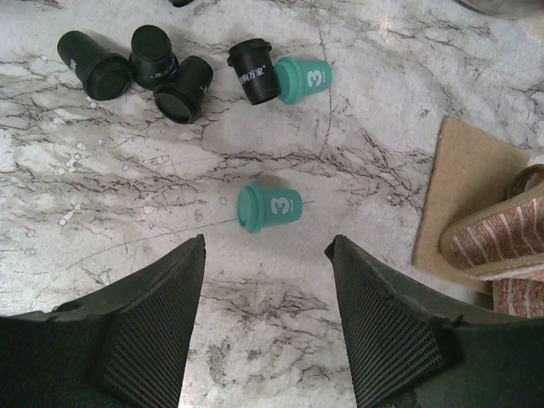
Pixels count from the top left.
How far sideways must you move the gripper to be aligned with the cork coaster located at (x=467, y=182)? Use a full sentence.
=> The TCP must translate sideways to align with the cork coaster located at (x=467, y=182), by 186 millimeters to the right.
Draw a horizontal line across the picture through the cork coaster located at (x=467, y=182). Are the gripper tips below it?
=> Yes.
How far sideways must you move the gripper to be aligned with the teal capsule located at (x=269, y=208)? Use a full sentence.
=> The TCP must translate sideways to align with the teal capsule located at (x=269, y=208), by 3 millimeters to the right.
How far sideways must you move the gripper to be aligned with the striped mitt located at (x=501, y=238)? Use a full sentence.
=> The TCP must translate sideways to align with the striped mitt located at (x=501, y=238), by 193 millimeters to the right.
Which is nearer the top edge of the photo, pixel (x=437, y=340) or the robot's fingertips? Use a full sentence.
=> The robot's fingertips are closer to the top edge than pixel (x=437, y=340).
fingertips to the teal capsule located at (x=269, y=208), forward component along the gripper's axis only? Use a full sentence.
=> Along the gripper's pointing direction, the teal capsule located at (x=269, y=208) lies ahead of the fingertips by 67 millimeters.
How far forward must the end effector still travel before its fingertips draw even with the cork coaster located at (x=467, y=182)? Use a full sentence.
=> Along the gripper's pointing direction, the cork coaster located at (x=467, y=182) lies ahead of the fingertips by 133 millimeters.
